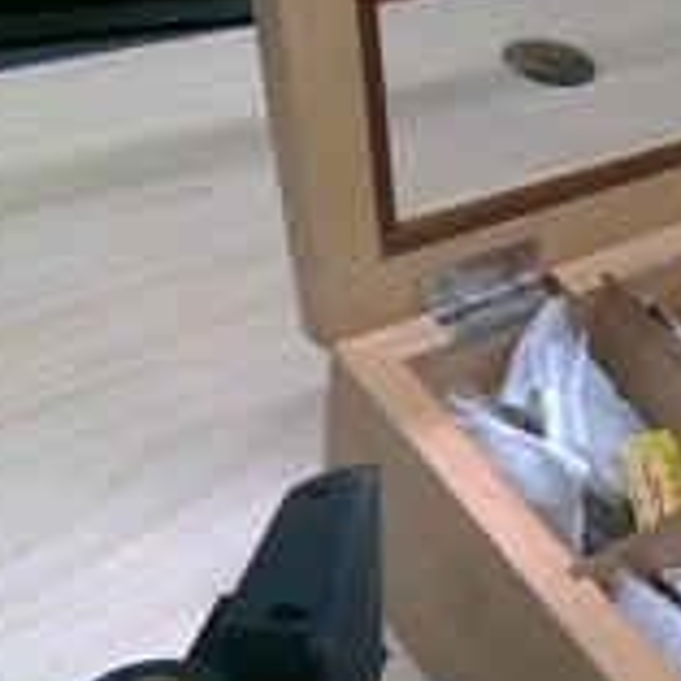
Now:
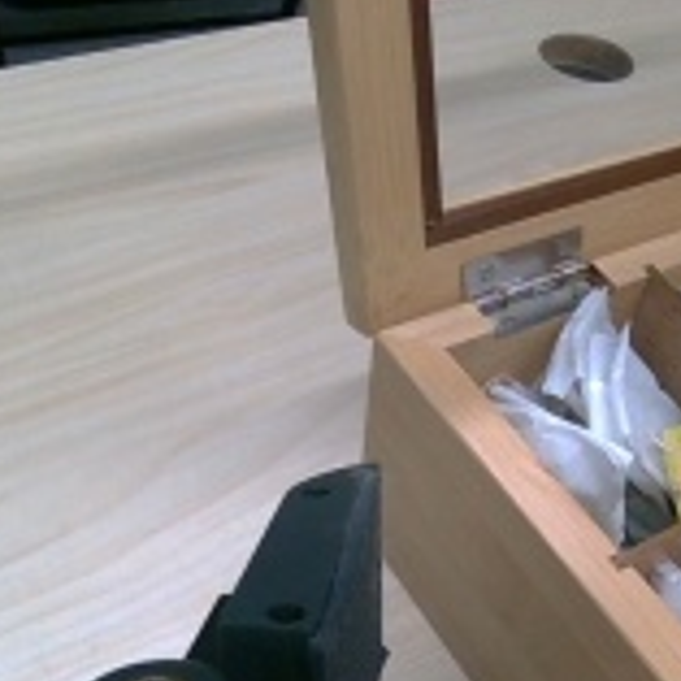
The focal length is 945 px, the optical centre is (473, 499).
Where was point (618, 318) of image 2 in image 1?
[575, 327]
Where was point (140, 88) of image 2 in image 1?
[100, 98]
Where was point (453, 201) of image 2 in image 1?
[410, 211]
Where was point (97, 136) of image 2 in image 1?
[56, 147]
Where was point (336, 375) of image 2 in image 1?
[294, 387]
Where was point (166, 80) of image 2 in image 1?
[127, 89]
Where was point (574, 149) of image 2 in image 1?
[530, 159]
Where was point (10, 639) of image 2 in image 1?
out of view
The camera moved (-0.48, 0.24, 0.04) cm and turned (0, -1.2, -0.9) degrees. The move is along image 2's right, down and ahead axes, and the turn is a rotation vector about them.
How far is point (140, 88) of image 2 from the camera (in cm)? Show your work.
In image 1: (100, 98)
Lens distortion: small
With the camera's turn undone = (100, 98) rotated by (0, 1.2, 0.9) degrees = (129, 96)
Shift in x = 129 − 140 = -11 px
Pixels from centre = 129 − 473 = -344 px
Depth = (focal length × move right − pixels from centre × move ahead) ÷ shift = (945 × (-0.48) − (-344) × 0.04) ÷ (-11) = (-453.6 − (-13.76)) ÷ (-11) = -439.84 ÷ (-11) = 40.0 cm
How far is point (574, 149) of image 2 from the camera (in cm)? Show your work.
In image 1: (530, 159)
Lens distortion: small
With the camera's turn undone = (530, 159) rotated by (0, 1.2, 0.9) degrees = (555, 160)
Shift in x = 555 − 574 = -19 px
Pixels from centre = 555 − 473 = 82 px
Depth = (focal length × move right − pixels from centre × move ahead) ÷ shift = (945 × (-0.48) − 82 × 0.04) ÷ (-19) = (-453.6 − 3.28) ÷ (-19) = -456.88 ÷ (-19) = 24.0 cm
